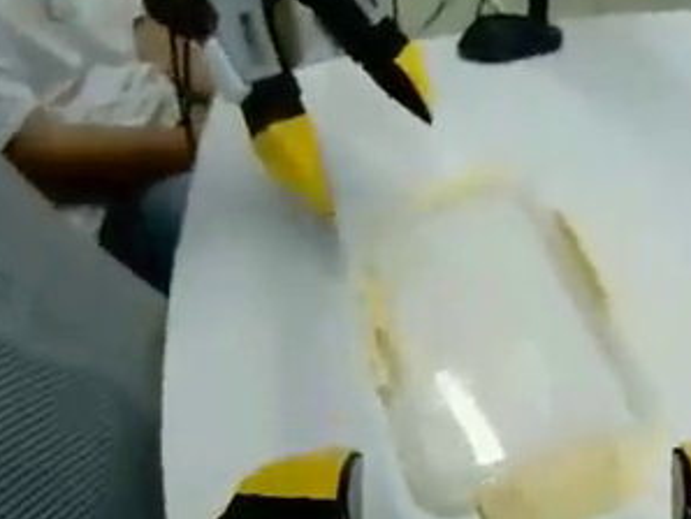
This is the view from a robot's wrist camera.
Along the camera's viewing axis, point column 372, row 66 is 0.26 m out.
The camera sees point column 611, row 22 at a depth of 0.44 m.
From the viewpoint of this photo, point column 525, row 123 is 0.33 m away.
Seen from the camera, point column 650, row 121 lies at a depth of 0.30 m.
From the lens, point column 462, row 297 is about 0.24 m away.
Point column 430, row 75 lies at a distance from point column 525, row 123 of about 0.12 m.
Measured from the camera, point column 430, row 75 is 0.41 m away.
